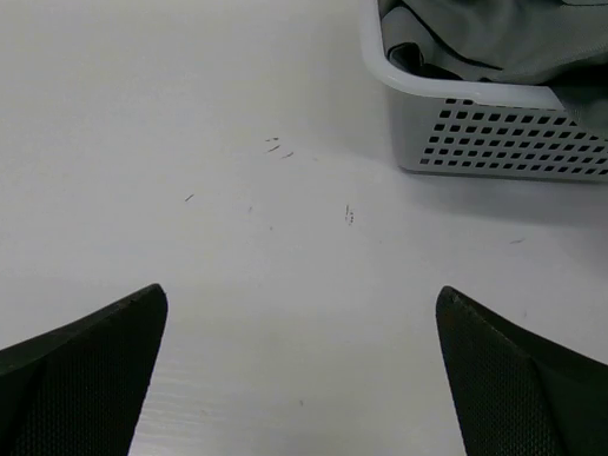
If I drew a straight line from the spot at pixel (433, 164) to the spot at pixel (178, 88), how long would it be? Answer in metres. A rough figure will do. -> About 0.23 m
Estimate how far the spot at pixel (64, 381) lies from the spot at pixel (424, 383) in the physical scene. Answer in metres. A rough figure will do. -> About 0.21 m
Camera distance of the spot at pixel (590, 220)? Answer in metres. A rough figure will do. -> About 0.33 m
